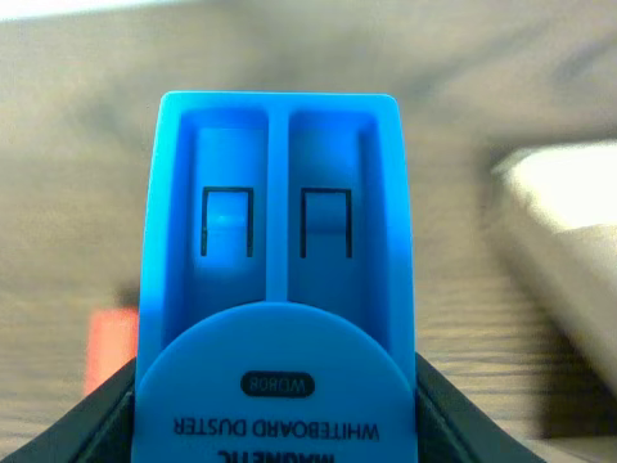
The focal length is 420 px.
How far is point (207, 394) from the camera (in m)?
0.070
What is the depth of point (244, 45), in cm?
27.0
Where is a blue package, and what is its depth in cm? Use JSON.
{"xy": [277, 365], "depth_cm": 7.1}
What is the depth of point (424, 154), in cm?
24.2
